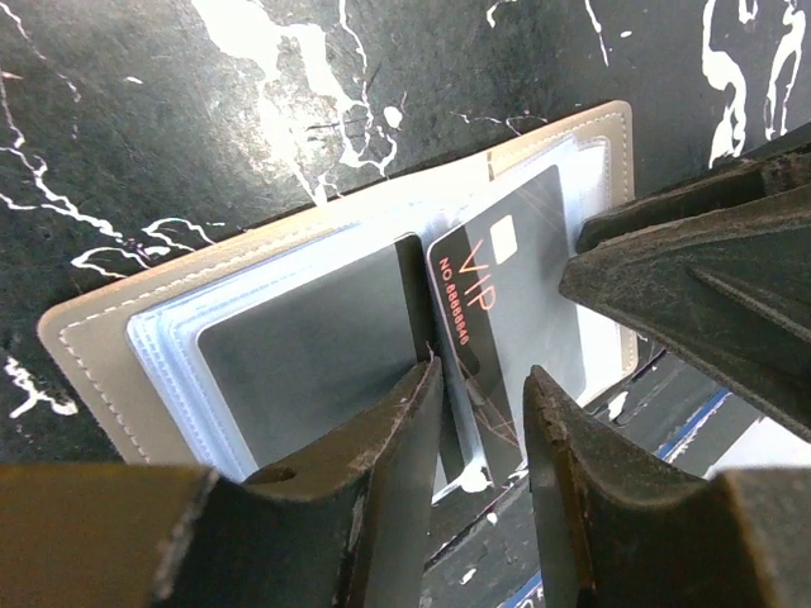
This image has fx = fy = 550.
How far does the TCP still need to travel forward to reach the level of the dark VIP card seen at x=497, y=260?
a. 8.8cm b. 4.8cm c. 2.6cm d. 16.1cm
c
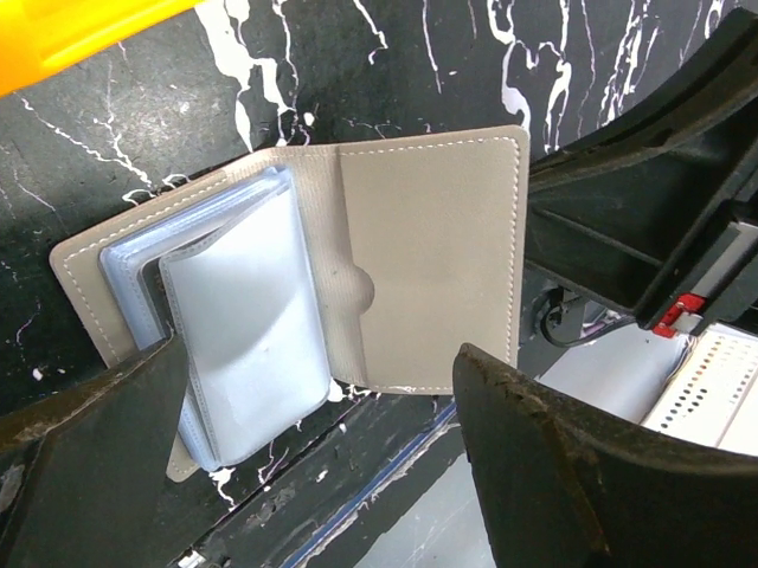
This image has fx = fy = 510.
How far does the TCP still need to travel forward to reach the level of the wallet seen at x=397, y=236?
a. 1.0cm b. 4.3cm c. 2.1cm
b
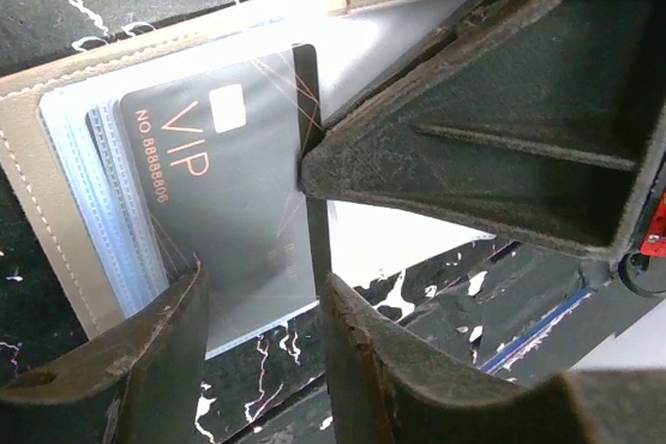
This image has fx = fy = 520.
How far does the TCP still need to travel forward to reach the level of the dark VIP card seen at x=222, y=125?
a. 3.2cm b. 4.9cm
a
